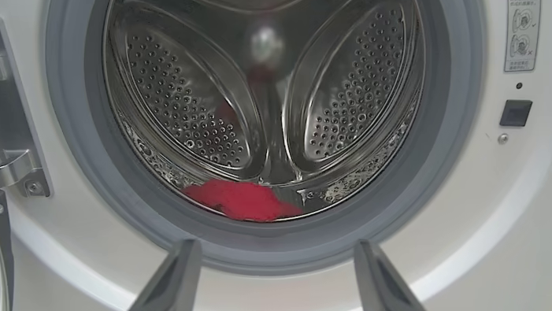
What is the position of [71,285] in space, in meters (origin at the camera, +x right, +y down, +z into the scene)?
(-0.179, 0.114, 0.331)

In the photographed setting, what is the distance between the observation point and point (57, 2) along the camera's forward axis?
258mm

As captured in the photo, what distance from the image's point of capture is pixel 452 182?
32.2 cm

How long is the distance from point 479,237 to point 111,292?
338 mm

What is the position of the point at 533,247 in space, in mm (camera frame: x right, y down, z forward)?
(230, 82, 330)

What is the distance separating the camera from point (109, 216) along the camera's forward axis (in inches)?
12.95

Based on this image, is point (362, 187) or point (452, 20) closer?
point (452, 20)

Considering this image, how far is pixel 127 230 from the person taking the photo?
0.335 metres

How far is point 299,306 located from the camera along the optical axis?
37.2 centimetres

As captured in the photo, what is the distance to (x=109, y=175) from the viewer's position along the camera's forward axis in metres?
0.314

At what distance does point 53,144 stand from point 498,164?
1.163ft

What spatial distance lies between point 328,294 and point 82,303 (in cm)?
22.8

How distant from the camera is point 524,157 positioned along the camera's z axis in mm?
308

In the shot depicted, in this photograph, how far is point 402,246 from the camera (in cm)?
34.7

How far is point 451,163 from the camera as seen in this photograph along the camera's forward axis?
31.1 centimetres

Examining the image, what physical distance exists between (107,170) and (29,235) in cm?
8.8

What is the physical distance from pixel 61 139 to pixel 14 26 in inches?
3.26

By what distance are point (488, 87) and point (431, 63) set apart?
46 millimetres

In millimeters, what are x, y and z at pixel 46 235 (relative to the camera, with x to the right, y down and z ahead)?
(-196, 68, 328)
